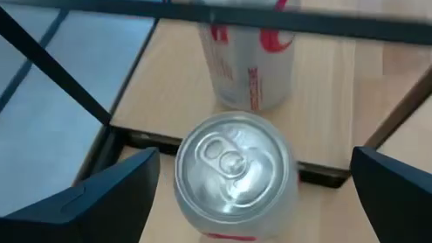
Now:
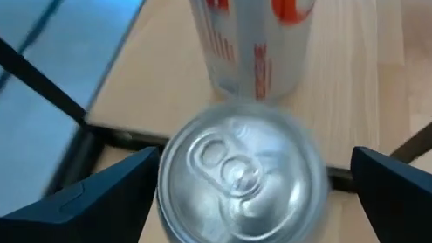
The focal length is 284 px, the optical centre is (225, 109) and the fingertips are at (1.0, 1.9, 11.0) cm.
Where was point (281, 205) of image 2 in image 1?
[260, 183]
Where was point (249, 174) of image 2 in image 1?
[238, 163]
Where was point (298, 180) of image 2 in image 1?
[273, 167]
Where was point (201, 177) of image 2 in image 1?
[205, 166]
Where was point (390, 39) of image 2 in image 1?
[370, 57]
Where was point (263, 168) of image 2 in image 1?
[248, 159]
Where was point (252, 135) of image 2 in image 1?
[241, 136]
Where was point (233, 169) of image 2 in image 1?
[227, 160]
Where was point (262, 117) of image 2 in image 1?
[249, 124]
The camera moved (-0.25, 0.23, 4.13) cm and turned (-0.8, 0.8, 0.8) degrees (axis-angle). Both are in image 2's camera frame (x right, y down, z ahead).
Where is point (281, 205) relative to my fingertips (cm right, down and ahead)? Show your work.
In image 1: (260, 183)
Lens distortion: small
Corrected for the turn = (260, 183) rotated by (0.8, -0.8, -0.8) degrees = (257, 178)
Shift in y = 178 - 205 = -27 px
Pixels from centre = 178 - 109 = 69 px
Depth = (focal length · move down - pixels from centre · move ahead) / shift = (284 · 0.23 - 69 · 4.13) / (-27) = (65.32 - 284.97) / (-27) = -219.65 / (-27) = 8.1 cm
Right of the camera = (x - centre x) · depth / focal length = (281 - 225) · 8.1 / 284 = 1.6 cm
Down from the camera = (y - centre y) · depth / focal length = (205 - 109) · 8.1 / 284 = 2.7 cm
From the fingertips = (right, down, depth) - fingertips = (1.6, 2.7, 8.1) - (1.0, 1.9, 11.0) = (0.6, 0.8, -2.9) cm
Between the fingers? maybe
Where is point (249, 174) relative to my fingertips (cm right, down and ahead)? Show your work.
In image 1: (238, 163)
Lens distortion: small
Corrected for the turn = (238, 163) rotated by (0.8, -0.8, -0.8) degrees = (235, 159)
Shift in y = 159 - 174 = -15 px
Pixels from centre = 159 - 109 = 50 px
Depth = (focal length · move down - pixels from centre · move ahead) / shift = (284 · 0.23 - 50 · 4.13) / (-15) = (65.32 - 206.5) / (-15) = -141.18 / (-15) = 9.4 cm
Right of the camera = (x - centre x) · depth / focal length = (249 - 225) · 9.4 / 284 = 0.8 cm
Down from the camera = (y - centre y) · depth / focal length = (174 - 109) · 9.4 / 284 = 2.2 cm
From the fingertips = (right, down, depth) - fingertips = (0.8, 2.2, 9.4) - (1.0, 1.9, 11.0) = (-0.2, 0.3, -1.6) cm
Between the fingers? yes
